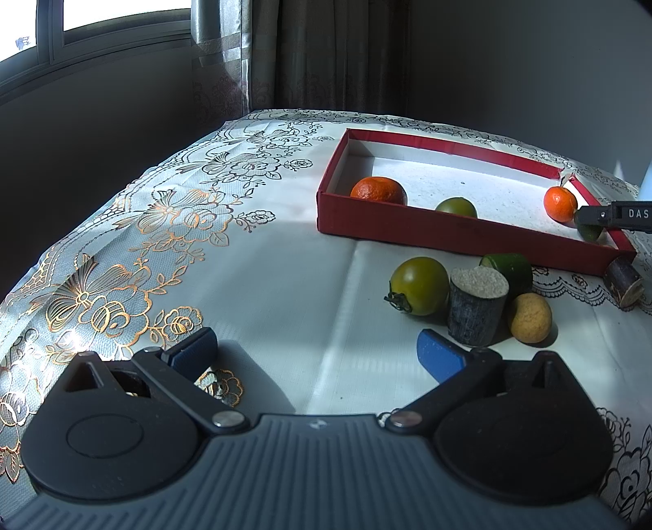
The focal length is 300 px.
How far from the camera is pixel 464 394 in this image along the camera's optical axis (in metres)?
0.068

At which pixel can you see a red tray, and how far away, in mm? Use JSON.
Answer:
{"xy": [447, 231], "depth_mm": 200}

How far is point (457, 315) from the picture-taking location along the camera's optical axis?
0.146 meters

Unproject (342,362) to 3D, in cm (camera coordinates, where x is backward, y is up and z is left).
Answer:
(-14.2, -5.0, -1.2)

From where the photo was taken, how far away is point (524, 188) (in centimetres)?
30.9

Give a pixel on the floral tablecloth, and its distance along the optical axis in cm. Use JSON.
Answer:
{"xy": [170, 245], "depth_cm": 21.5}

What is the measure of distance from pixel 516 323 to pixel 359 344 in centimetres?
9.2

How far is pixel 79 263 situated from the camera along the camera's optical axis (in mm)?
194

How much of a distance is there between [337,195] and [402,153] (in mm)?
186

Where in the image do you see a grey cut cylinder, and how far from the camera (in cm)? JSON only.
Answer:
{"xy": [477, 305], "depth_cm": 13.6}

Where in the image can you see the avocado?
(589, 231)

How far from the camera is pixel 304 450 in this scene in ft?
0.168

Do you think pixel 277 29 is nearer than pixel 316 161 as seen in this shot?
No

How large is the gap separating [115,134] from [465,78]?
1.215 meters

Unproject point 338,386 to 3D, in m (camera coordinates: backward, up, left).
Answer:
(-0.131, -0.059, -0.010)

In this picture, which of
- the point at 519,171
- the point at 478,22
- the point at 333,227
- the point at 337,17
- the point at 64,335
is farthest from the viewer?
the point at 478,22

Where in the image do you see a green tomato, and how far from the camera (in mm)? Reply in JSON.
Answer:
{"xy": [419, 278], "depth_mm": 150}

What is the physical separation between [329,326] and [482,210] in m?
0.202

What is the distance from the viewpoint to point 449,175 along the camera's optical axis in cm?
31.9

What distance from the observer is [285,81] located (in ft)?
2.061

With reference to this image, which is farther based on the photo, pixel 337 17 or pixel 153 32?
pixel 337 17

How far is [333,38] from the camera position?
682 millimetres

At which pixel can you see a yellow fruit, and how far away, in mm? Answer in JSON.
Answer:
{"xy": [529, 318], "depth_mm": 136}
